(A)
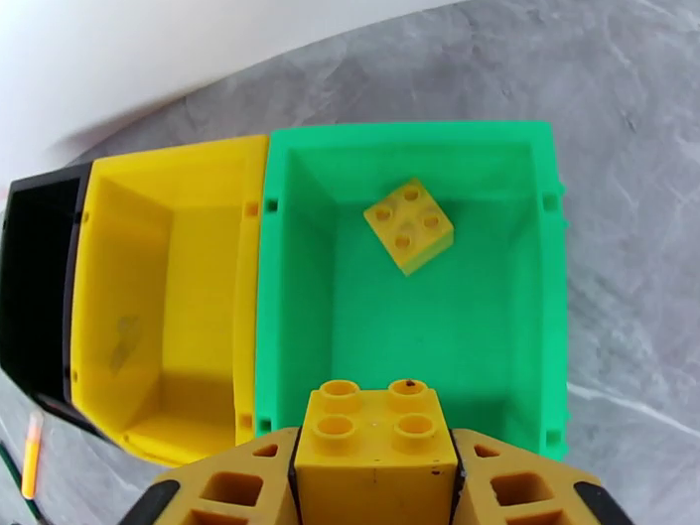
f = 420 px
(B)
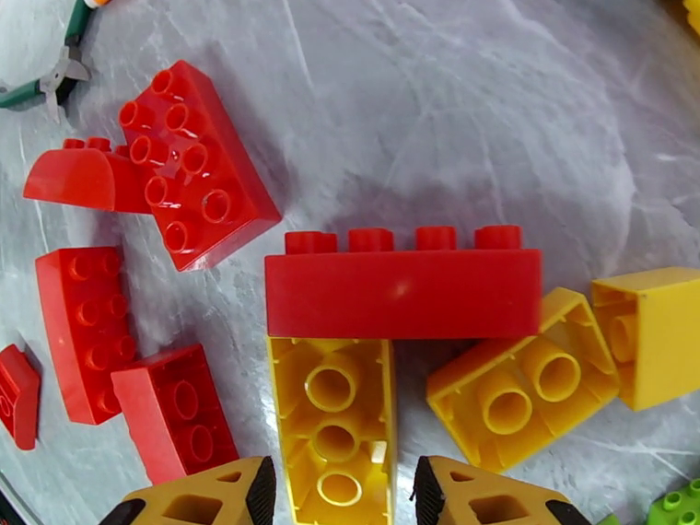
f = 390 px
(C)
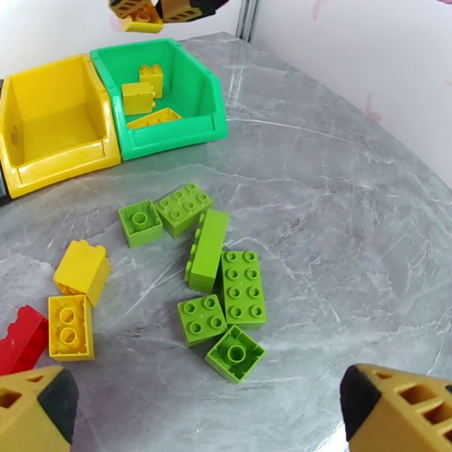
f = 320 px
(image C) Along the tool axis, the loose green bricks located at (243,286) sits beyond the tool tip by six inches.
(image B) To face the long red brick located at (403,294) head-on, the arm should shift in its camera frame up.
